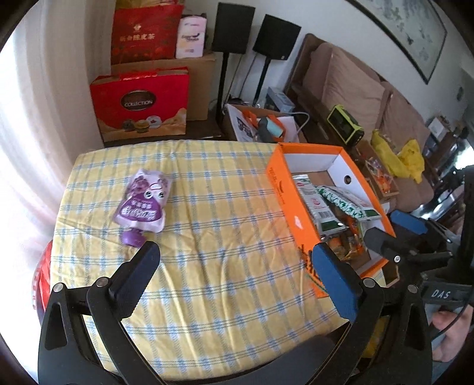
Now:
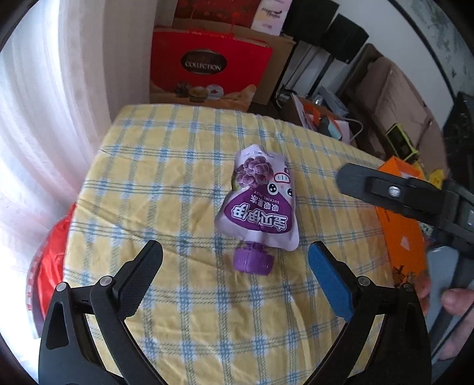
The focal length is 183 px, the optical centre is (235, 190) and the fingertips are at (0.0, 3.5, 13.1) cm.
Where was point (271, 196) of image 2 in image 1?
[147, 199]
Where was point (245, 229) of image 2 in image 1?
[128, 221]
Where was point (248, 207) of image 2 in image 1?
[130, 208]
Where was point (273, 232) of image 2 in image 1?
[145, 221]
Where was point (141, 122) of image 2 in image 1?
[87, 165]
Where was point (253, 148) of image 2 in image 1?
[139, 171]
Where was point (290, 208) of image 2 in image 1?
[159, 205]
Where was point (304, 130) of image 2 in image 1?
[201, 143]
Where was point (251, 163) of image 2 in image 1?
[135, 181]
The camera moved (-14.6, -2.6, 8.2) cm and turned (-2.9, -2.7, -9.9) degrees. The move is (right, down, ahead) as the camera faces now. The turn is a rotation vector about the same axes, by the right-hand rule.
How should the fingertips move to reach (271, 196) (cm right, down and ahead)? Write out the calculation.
Match in image 1: (147, 199)
Lens distortion: too large to triangulate
Depth by eye ≈ 16.0 cm
Right of the camera = (x − centre x) × depth / focal length = (271 − 235) × 16.0 / 183 = 3.1 cm
Down from the camera = (y − centre y) × depth / focal length = (196 − 190) × 16.0 / 183 = 0.5 cm
From the fingertips = (right, down, depth) − fingertips = (3.1, 0.5, 16.0) − (0.0, 3.5, 13.1) = (3.1, -3.0, 2.9) cm
Between the fingers? no
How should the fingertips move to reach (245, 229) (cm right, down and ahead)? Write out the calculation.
Match in image 1: (128, 221)
Lens distortion: too large to triangulate
Depth by eye ≈ 14.3 cm
Right of the camera = (x − centre x) × depth / focal length = (245 − 235) × 14.3 / 183 = 0.8 cm
Down from the camera = (y − centre y) × depth / focal length = (229 − 190) × 14.3 / 183 = 3.0 cm
From the fingertips = (right, down, depth) − fingertips = (0.8, 3.0, 14.3) − (0.0, 3.5, 13.1) = (0.8, -0.5, 1.2) cm
Between the fingers? maybe
